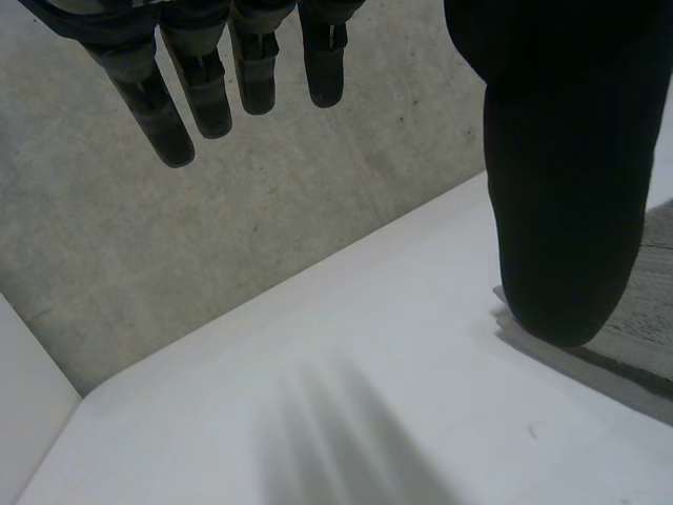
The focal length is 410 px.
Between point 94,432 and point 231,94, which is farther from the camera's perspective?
point 231,94

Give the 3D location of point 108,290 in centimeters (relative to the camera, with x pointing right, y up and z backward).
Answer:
(-35.1, -5.4, -63.0)

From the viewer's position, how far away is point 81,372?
0.638 meters

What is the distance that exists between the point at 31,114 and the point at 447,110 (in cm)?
64.4

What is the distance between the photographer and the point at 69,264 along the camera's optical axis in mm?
610

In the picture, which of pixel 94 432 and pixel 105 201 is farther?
pixel 105 201

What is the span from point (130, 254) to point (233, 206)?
0.172 m

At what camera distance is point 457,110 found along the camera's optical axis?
73.8 cm

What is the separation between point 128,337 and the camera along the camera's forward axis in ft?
2.129

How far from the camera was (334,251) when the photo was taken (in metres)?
0.715

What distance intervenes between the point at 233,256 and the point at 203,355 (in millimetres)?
180

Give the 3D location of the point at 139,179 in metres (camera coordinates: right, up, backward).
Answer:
(-0.297, 0.115, -0.616)

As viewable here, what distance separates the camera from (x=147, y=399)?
0.499 metres

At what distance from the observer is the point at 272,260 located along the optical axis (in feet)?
2.264

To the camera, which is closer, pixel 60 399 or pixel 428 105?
pixel 60 399

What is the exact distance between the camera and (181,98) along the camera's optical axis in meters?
0.610

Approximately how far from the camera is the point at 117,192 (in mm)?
610

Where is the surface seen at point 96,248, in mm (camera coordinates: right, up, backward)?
(-363, 11, -616)

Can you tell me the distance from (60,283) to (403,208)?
560mm

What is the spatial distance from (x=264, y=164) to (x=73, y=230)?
0.300 metres

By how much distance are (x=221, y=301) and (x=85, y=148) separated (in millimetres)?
300
